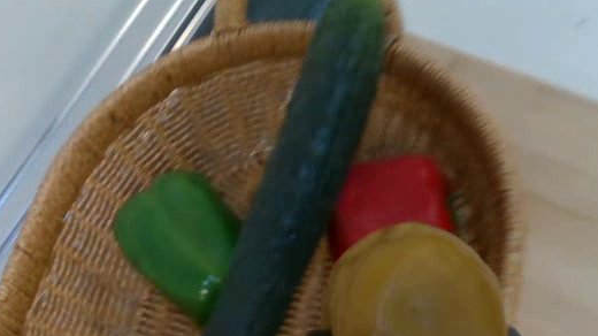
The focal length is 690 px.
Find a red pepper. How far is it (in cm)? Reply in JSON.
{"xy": [388, 192], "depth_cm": 34.2}
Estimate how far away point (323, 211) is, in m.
0.344
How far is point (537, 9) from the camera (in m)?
0.453
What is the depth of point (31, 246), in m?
0.397
